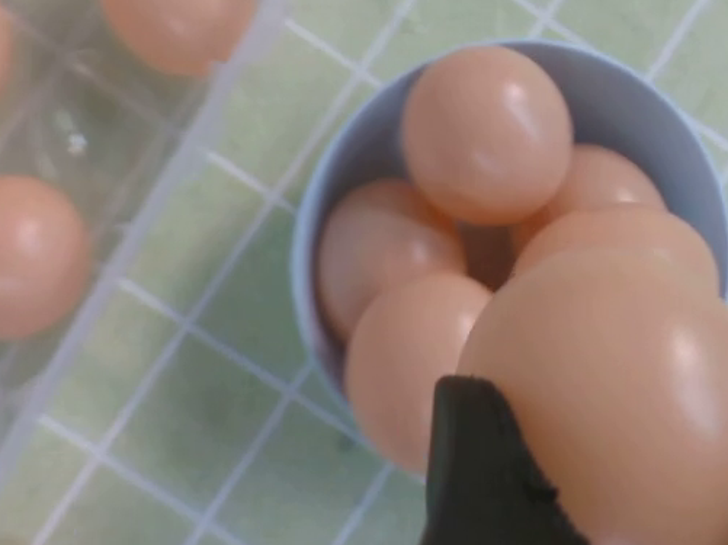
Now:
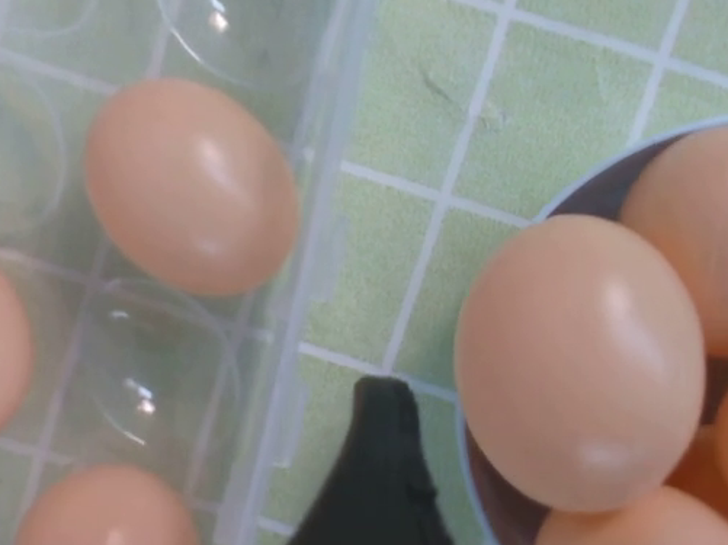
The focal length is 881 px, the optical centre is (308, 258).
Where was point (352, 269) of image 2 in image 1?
[274, 107]
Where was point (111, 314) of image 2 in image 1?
[71, 82]
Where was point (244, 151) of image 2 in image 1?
out of view
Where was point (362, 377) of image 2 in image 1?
[254, 193]
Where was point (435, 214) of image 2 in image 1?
[349, 81]
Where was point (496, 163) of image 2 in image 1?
[405, 58]
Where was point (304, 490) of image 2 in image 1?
[183, 273]
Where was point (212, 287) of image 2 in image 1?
[169, 56]
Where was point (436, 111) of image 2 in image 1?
[372, 4]
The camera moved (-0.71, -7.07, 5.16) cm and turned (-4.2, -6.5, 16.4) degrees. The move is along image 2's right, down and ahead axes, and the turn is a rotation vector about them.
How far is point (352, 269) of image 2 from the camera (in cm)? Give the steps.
Same point in image 1: (274, 107)
Lens distortion: small
With the camera's turn undone = (274, 107) rotated by (4.2, 6.5, -16.4) degrees = (322, 42)
Disparity in y = 42 - 269 = -227 px
Pixels from centre = 42 - 258 = -216 px
Depth = (focal length * move down - pixels from centre * move ahead) / disparity = (881 * (-7.07) - (-216) * 5.16) / (-227) = (-6228.67 - (-1114.56)) / (-227) = -5114.11 / (-227) = 22.5 cm
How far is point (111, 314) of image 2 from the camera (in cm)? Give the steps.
Same point in image 1: (71, 82)
Lens distortion: small
With the camera's turn undone = (71, 82) rotated by (4.2, 6.5, -16.4) degrees = (123, 80)
Disparity in y = 80 - 314 = -234 px
Pixels from centre = 80 - 258 = -178 px
Depth = (focal length * move down - pixels from centre * move ahead) / disparity = (881 * (-7.07) - (-178) * 5.16) / (-234) = (-6228.67 - (-918.48)) / (-234) = -5310.19 / (-234) = 22.7 cm
